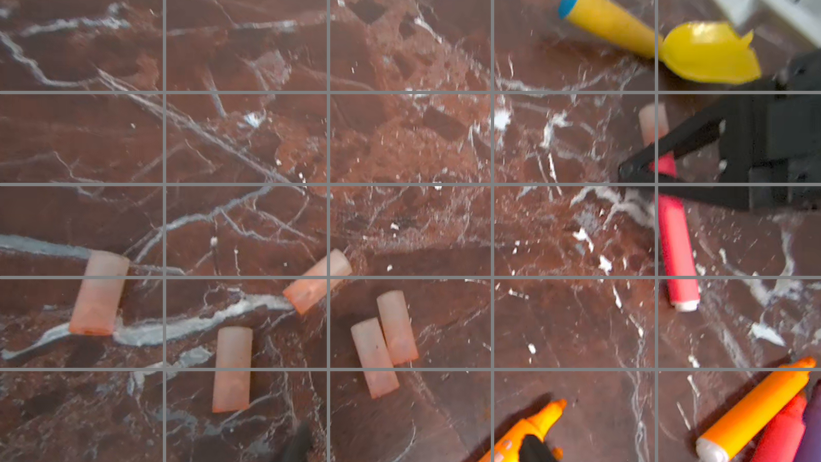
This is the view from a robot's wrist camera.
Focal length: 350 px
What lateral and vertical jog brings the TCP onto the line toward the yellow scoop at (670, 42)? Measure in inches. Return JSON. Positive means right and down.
{"right_in": 9.8, "down_in": -4.4}
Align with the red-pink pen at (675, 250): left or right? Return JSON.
{"value": "right"}
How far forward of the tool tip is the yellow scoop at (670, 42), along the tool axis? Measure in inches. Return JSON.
{"value_in": 12.4}
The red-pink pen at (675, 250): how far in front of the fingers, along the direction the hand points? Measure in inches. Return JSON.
{"value_in": 6.0}
